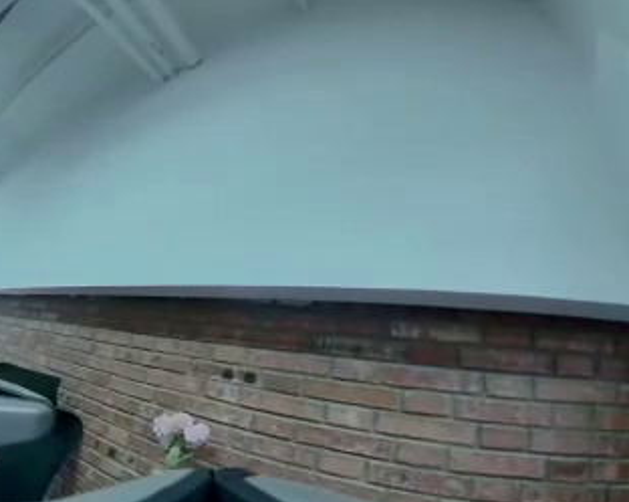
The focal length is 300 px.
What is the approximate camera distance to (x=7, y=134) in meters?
2.162

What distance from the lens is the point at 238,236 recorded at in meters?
0.892

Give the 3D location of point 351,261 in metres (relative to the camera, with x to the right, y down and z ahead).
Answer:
(0.091, 0.024, 0.770)

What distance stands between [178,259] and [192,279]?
108 millimetres

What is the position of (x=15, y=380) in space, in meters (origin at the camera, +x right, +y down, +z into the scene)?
(-1.071, 0.439, 0.679)

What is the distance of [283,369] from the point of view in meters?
0.794

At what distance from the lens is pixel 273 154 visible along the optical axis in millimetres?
1040

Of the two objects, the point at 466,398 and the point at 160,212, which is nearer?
the point at 466,398

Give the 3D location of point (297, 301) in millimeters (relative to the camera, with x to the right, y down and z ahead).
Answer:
(-47, 146, 890)

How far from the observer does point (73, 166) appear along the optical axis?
153.4cm

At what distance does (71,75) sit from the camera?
6.047 feet

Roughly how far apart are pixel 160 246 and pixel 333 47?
1132 millimetres

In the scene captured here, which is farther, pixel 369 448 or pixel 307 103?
pixel 307 103

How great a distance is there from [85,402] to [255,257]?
35.24 inches

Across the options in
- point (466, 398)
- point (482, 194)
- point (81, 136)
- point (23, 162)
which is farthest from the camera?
point (23, 162)

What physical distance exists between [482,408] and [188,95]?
1746 millimetres

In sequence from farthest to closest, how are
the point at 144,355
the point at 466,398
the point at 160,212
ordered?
the point at 160,212, the point at 144,355, the point at 466,398

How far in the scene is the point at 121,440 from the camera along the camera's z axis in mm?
743

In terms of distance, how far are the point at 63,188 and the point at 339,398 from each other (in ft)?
6.208

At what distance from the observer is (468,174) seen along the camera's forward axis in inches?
32.51

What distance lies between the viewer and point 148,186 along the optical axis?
1.156 metres

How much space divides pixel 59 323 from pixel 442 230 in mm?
1598

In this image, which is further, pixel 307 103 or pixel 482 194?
pixel 307 103
